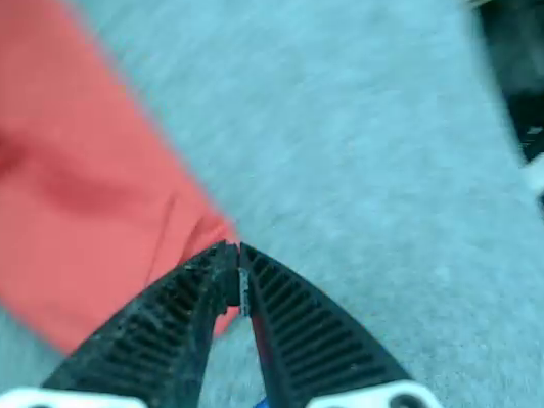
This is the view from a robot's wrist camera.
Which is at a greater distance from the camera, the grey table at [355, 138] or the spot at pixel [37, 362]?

It would be the grey table at [355, 138].

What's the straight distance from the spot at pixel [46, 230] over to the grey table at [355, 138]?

That's roughly 0.201 meters.

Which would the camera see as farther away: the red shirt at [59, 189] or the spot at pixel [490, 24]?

The spot at pixel [490, 24] is further.

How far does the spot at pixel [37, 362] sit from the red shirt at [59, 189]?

Looks like 0.095 meters.

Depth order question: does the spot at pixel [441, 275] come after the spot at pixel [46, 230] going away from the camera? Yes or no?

yes

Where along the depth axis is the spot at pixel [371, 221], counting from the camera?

Approximately 0.322 meters.

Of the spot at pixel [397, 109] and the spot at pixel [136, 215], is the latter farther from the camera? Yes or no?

no

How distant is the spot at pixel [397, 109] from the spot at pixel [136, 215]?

It's about 0.194 meters.

